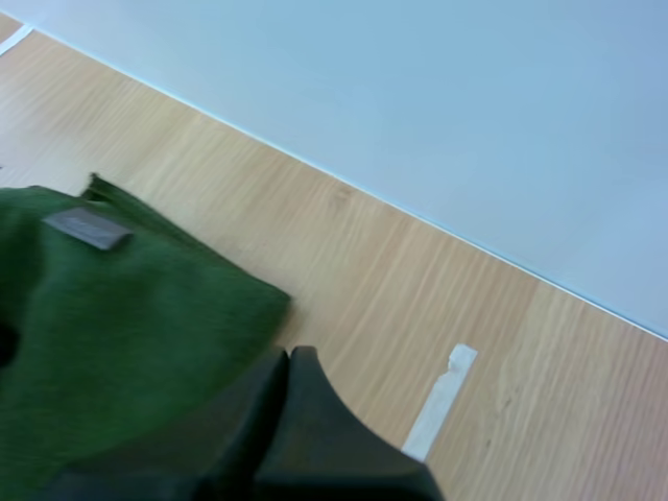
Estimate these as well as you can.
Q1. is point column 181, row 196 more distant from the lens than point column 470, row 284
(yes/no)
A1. Yes

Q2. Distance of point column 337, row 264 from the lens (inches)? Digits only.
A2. 9.7

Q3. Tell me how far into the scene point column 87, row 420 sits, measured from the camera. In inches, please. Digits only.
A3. 8.2

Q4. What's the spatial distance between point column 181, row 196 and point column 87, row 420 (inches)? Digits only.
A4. 5.7

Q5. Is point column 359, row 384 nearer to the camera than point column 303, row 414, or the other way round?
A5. point column 303, row 414

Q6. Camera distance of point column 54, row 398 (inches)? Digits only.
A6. 8.3

